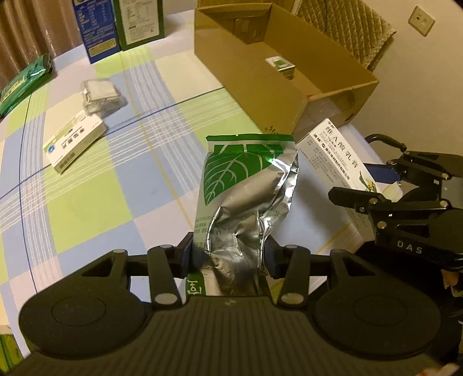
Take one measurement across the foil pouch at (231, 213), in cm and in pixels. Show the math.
True span ~ 5.3 cm
Edge pixels: (196, 209), (281, 221)
Apparent span = sqrt((281 - 196)**2 + (221 - 209)**2) = 86 px
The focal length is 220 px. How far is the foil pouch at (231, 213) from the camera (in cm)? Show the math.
Depth = focal length * true span / apparent span = 220 * 5.3 / 86 = 13.6 cm
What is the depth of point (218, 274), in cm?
11.0
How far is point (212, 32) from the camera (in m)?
0.328
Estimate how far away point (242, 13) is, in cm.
38.6
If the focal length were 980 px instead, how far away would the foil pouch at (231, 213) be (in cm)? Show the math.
Depth = focal length * true span / apparent span = 980 * 5.3 / 86 = 60.4 cm
